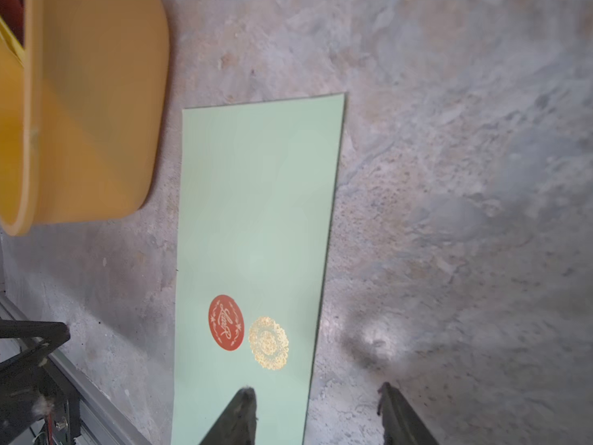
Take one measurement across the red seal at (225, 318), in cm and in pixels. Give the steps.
Real span ~ 3.1 cm
Opposite edges: (223, 295), (228, 350)
Span in pixels = sqrt((228 - 223)**2 + (350 - 295)**2) = 55 px
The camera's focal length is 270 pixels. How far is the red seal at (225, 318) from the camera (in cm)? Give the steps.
Distance from the camera = focal length * real span / span in pixels = 270 * 3.1 / 55 = 15.2 cm
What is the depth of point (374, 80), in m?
0.10
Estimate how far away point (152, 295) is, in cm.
20.6
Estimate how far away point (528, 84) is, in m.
0.08
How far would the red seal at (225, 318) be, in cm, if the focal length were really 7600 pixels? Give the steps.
Distance from the camera = focal length * real span / span in pixels = 7600 * 3.1 / 55 = 428.4 cm
